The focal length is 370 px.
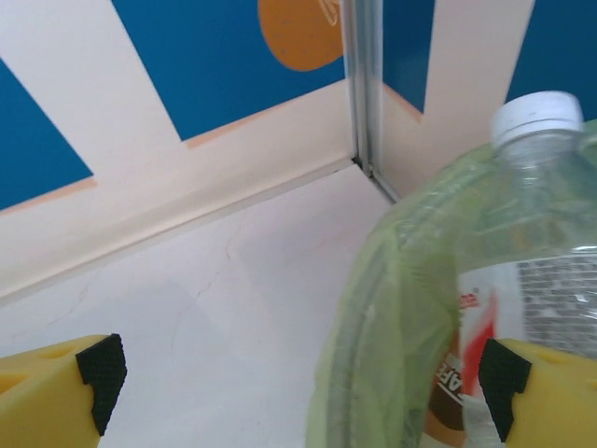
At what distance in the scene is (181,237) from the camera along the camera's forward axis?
0.56 m

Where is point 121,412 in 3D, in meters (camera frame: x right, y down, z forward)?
(-0.196, 0.211, 0.407)

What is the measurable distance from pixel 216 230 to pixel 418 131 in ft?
1.05

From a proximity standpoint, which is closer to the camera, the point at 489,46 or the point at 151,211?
the point at 489,46

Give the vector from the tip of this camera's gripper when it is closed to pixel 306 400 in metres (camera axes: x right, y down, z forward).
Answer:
(0.009, 0.151, 0.287)

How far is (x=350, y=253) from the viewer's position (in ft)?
1.61

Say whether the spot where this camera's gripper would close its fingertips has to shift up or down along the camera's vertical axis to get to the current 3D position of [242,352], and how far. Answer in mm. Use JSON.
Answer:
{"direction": "down", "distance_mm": 116}

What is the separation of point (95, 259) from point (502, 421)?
1.985ft

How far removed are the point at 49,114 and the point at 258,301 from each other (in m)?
0.33

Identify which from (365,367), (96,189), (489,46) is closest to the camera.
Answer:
(365,367)

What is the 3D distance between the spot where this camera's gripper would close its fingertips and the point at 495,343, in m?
0.05

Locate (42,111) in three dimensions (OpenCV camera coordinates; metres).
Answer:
(-0.289, -0.128, 0.412)

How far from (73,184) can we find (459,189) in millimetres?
491

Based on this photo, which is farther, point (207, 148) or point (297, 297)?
point (207, 148)

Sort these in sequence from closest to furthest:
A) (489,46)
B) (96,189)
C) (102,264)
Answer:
(489,46) < (96,189) < (102,264)

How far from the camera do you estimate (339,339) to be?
132 millimetres

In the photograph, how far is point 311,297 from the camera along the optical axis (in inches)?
18.08

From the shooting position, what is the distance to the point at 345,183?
1.892ft

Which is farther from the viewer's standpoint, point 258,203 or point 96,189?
point 258,203

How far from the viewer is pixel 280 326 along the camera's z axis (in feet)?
1.45

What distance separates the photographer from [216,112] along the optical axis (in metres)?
0.49

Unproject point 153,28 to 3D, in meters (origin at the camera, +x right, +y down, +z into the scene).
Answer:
(-0.157, -0.214, 0.397)

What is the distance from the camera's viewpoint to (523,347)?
0.08 m

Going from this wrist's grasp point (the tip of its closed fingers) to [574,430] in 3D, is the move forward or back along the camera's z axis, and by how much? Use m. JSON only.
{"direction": "back", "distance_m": 0.030}

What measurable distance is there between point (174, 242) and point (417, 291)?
455mm

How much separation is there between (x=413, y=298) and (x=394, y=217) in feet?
0.14

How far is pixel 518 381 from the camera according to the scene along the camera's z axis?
0.259 ft
